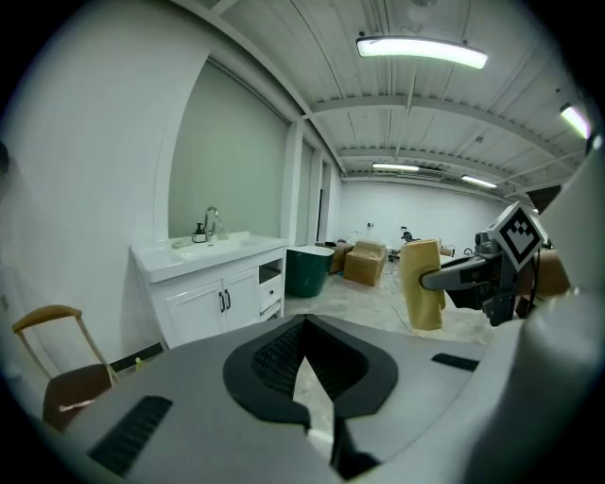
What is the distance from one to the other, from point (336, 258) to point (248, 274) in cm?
198.9

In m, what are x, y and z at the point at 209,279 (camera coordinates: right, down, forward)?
(-0.451, 0.174, 0.611)

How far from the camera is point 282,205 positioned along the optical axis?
2.227 metres

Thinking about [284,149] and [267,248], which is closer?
[267,248]

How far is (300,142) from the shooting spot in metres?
2.132

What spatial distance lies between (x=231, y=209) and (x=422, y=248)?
5.138 ft

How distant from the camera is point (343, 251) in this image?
2690 mm

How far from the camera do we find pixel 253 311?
938mm

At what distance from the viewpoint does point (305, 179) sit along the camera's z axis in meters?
2.859

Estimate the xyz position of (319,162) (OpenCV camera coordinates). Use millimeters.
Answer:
(404, -1871, 2995)

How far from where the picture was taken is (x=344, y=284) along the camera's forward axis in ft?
7.531

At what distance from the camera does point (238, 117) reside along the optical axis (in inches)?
47.31

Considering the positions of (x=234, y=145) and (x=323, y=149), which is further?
(x=323, y=149)

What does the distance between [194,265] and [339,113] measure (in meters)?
3.148

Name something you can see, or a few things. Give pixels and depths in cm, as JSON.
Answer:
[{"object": "cabinet", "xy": [213, 293], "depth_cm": 63.6}]

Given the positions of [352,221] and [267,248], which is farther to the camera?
[352,221]

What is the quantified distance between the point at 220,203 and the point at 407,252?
1499mm

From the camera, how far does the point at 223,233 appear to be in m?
1.090
